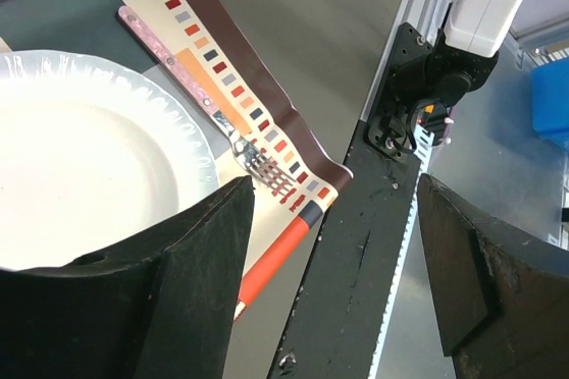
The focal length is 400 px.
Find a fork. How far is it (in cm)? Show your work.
Pixel: (261, 167)
Opposite edges: (118, 16), (286, 194)
Size in pixels = sqrt((286 - 118)^2 + (194 - 16)^2) = 245 px
Actual size: about 21.8 cm
Depth = focal length * actual size / size in pixels = 400 * 21.8 / 245 = 35.6 cm
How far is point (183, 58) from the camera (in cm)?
36.1
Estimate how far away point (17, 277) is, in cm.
4.3
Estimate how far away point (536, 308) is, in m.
0.06
